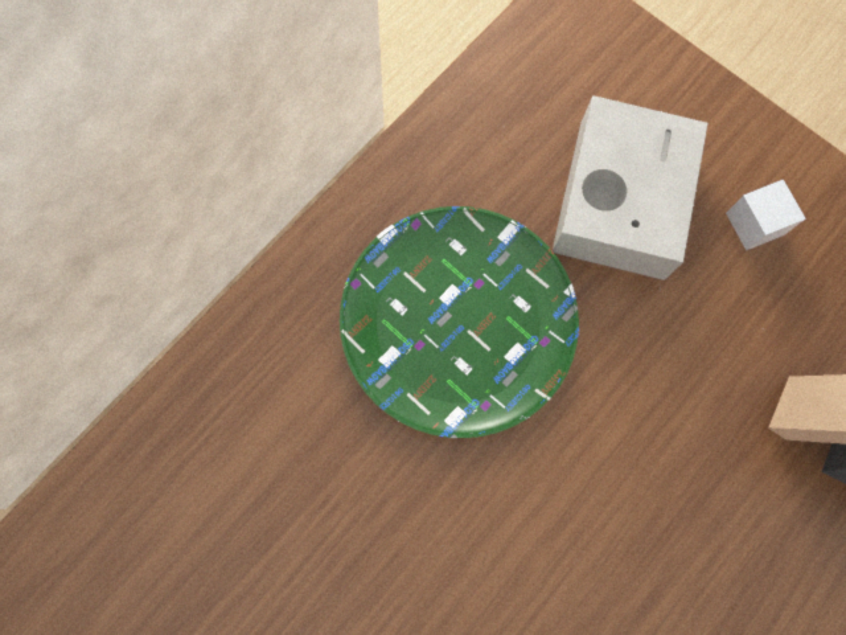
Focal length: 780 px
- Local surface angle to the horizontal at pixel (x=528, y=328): 0°
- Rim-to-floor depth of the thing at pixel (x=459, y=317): 1.5 centimetres
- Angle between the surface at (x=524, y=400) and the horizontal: 22°
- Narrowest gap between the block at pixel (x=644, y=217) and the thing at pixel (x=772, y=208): 5.0 centimetres
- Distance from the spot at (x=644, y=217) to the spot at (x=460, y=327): 20.8 centimetres
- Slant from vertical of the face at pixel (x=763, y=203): 90°
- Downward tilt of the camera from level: 75°
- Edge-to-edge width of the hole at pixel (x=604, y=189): 4.4 centimetres
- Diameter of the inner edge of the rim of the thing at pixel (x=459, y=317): 22.9 centimetres
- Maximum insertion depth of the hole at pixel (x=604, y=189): 2.5 centimetres
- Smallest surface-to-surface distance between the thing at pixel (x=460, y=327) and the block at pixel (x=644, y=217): 0.5 centimetres
